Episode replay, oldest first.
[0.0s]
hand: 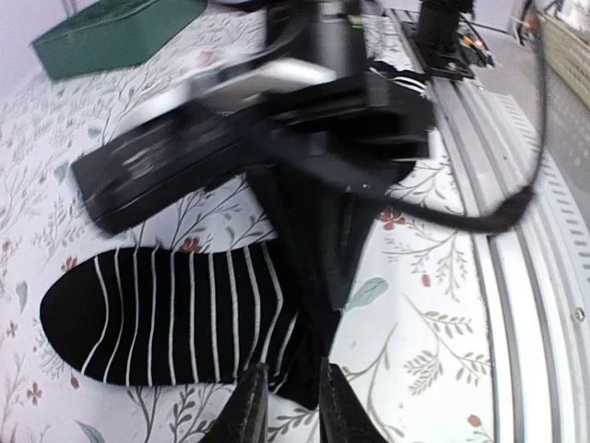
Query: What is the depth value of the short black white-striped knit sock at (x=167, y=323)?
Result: Its depth is about 154mm.
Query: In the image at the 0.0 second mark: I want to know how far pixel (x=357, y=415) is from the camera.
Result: I'd estimate 62mm.
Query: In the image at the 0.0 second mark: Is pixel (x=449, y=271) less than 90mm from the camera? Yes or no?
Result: no
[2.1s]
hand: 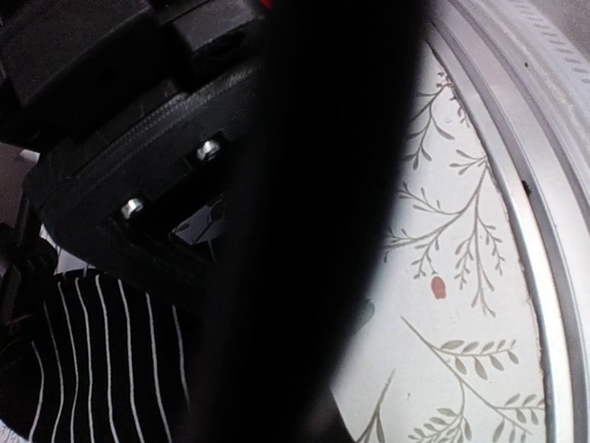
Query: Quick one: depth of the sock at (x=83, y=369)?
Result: Its depth is about 106mm.
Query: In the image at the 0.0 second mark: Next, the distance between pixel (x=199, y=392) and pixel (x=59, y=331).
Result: The distance is about 84mm.
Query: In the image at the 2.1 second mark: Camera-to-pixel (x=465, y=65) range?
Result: It's 151mm away.
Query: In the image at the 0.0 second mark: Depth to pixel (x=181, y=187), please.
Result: Depth: 81mm.
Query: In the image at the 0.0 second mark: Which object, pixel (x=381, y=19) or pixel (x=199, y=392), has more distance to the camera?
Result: That would be pixel (x=381, y=19).
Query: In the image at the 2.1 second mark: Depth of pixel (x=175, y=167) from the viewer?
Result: 63mm, roughly.
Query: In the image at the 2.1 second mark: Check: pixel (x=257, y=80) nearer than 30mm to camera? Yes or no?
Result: no
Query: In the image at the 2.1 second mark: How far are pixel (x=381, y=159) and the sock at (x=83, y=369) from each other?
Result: I'd say 163mm.
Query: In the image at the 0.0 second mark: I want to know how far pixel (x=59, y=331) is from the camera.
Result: Close to 130mm.
